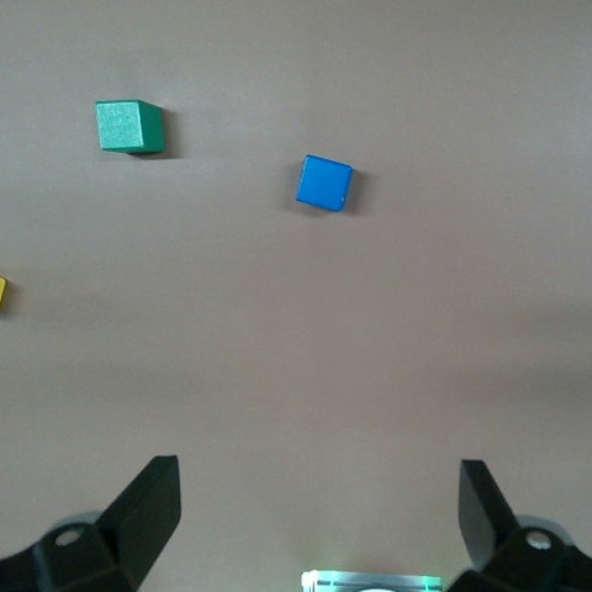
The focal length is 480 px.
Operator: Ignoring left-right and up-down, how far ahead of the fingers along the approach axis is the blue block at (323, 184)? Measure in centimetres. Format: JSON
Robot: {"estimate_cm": 34.0}
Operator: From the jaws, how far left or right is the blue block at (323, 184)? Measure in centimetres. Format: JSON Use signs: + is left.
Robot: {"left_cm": 1.9}
